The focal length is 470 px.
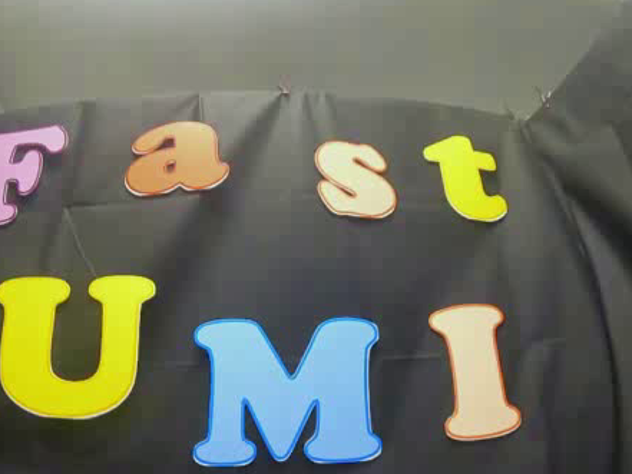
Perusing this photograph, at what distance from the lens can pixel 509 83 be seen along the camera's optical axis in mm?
2369

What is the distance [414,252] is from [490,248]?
201 mm

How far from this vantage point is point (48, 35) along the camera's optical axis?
188.1 centimetres

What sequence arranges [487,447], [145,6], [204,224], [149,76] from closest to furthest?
[487,447], [204,224], [145,6], [149,76]

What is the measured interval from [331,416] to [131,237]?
1.882 ft

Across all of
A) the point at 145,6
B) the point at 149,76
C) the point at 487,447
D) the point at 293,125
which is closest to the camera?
the point at 487,447

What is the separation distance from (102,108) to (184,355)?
2.544 ft

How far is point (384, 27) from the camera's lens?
211.2 centimetres

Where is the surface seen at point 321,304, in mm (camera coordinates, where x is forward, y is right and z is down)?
(908, 12, 147)

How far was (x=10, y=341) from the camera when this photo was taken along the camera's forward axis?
2.492ft

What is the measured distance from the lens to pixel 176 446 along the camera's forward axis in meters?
0.728

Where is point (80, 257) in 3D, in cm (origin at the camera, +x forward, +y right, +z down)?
(88.5, -47.8, 3.2)

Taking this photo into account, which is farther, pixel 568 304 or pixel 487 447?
pixel 568 304

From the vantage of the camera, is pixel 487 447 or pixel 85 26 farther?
pixel 85 26

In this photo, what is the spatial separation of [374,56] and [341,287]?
70.64 inches

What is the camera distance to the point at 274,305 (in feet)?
2.925

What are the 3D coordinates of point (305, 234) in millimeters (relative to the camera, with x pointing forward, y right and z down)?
(983, -20, -7)

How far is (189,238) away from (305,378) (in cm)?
39.6

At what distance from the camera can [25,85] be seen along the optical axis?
6.866ft

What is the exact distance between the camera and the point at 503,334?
3.058ft

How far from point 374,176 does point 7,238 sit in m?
0.836

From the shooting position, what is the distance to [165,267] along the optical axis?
2.950 feet

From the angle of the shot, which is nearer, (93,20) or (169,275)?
(169,275)
